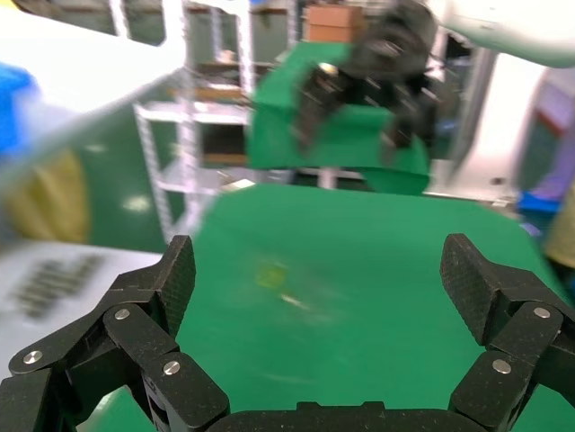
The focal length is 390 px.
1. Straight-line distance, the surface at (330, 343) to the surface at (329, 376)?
approx. 49 millimeters
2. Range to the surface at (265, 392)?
approx. 470 millimeters
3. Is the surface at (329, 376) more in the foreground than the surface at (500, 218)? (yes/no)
yes
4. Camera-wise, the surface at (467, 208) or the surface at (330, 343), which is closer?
the surface at (330, 343)
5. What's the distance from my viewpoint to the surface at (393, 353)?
approx. 505 millimeters
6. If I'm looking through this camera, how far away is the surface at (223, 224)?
approx. 753 millimeters
